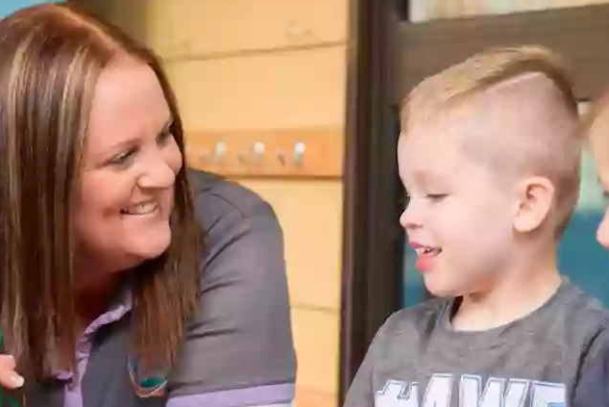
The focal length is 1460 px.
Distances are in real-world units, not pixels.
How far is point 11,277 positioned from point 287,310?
302mm

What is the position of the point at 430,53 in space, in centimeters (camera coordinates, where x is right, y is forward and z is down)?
(18, 212, -22)

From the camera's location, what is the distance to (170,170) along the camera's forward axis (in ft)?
4.71

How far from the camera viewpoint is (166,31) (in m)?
2.69

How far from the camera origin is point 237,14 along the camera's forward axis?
2512 mm

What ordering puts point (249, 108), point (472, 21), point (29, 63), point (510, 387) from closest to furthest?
point (510, 387) → point (29, 63) → point (472, 21) → point (249, 108)

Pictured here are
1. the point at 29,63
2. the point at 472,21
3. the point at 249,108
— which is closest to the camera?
the point at 29,63

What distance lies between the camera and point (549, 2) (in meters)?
1.99

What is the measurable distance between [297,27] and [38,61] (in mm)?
998

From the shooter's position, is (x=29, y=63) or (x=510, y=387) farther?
(x=29, y=63)

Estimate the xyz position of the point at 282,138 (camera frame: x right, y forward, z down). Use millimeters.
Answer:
(-35, 2378, -106)

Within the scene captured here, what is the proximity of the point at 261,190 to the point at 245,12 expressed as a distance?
31cm

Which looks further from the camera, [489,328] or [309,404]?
[309,404]

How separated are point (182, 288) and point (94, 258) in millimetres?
96

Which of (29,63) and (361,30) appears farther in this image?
(361,30)

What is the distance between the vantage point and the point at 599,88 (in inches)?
71.7

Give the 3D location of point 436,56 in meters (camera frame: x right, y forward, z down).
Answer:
(0.19, 2.11, -0.21)

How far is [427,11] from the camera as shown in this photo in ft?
7.23

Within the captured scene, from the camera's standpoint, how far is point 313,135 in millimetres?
2303

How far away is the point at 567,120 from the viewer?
1.25m

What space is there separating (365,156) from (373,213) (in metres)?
0.09

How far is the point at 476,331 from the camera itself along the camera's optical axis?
1.23 m

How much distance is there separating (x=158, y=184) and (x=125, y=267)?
0.37ft
